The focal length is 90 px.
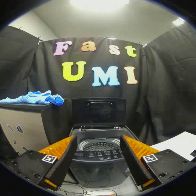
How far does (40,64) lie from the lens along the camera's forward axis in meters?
0.97

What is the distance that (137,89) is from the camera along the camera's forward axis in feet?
3.83

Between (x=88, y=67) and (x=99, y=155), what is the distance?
112.1cm

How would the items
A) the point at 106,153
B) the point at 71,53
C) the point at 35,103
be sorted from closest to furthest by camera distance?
the point at 35,103 → the point at 106,153 → the point at 71,53

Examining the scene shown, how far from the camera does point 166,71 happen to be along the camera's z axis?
780mm

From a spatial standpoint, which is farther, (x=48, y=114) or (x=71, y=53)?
(x=71, y=53)

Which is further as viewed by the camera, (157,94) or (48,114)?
(157,94)

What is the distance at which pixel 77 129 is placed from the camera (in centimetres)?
54.6

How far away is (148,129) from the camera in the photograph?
1.05m

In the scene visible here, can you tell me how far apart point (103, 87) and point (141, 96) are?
576 mm

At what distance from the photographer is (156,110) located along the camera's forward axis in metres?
0.93

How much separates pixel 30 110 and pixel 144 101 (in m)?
1.27

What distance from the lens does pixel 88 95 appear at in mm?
1118

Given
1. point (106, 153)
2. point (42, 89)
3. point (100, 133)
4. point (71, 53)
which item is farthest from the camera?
point (71, 53)

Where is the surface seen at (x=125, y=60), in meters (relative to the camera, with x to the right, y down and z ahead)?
(0.397, -0.626, 1.153)

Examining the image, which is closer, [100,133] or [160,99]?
[100,133]

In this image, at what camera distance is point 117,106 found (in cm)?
55.6

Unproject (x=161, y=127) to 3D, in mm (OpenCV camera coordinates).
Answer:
(766, 401, 810)

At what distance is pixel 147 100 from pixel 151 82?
0.955 ft

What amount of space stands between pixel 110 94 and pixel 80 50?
85.9 cm

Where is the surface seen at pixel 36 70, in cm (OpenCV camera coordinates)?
(-84.3, -44.8, 95.0)

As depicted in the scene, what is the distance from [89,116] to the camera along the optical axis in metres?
0.55

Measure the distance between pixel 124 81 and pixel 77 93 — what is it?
0.65 meters
